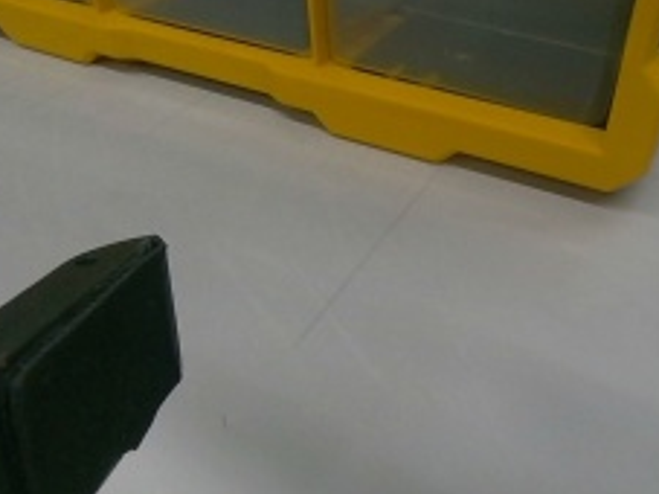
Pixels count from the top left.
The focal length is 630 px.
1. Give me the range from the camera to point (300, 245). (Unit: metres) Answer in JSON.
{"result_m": 0.217}
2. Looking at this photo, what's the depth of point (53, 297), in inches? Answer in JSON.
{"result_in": 2.9}
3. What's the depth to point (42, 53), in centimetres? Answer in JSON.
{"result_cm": 34.6}
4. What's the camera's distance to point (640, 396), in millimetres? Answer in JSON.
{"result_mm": 159}
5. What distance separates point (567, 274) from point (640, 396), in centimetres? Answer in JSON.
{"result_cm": 4.8}
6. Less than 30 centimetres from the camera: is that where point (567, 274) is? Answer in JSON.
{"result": true}
